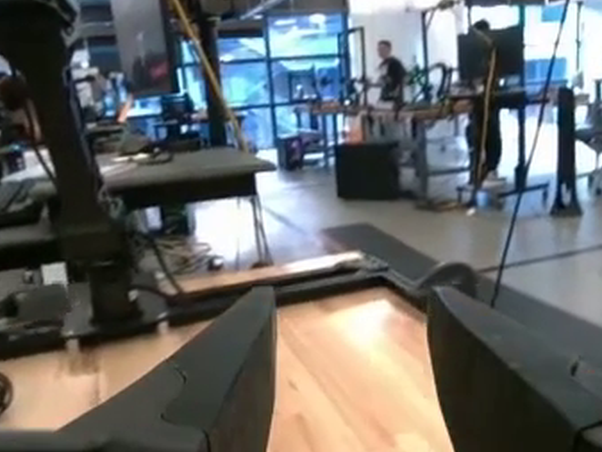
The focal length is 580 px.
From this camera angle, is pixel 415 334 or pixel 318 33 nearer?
pixel 415 334

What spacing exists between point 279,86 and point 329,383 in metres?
5.240

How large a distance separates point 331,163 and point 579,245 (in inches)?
106.57

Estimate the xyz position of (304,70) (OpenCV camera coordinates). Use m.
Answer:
(0.038, -1.498, 5.557)

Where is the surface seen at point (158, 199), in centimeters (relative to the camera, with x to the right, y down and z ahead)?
(-27.0, -5.1, 110.2)

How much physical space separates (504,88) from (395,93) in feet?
3.477

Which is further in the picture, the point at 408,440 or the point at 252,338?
the point at 408,440

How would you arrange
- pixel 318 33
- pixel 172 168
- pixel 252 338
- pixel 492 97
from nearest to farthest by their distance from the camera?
pixel 252 338 < pixel 172 168 < pixel 492 97 < pixel 318 33

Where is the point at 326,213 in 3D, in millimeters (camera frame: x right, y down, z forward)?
(210, -106, 4812)

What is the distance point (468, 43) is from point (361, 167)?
137.5cm

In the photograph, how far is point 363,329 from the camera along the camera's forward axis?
0.694 m

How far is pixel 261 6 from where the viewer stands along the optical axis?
5412 millimetres

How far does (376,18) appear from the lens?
5.448 metres

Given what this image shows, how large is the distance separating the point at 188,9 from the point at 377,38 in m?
4.436

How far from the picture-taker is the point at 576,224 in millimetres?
4095

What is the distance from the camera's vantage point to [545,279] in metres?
3.207

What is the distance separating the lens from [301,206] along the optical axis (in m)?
5.079

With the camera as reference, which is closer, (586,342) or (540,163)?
(586,342)

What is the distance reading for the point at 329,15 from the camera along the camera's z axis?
5.459 m

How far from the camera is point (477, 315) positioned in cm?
9.2

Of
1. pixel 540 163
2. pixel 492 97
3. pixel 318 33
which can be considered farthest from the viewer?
pixel 318 33

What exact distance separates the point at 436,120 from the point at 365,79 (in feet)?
2.937

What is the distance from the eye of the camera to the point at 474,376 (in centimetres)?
8.5
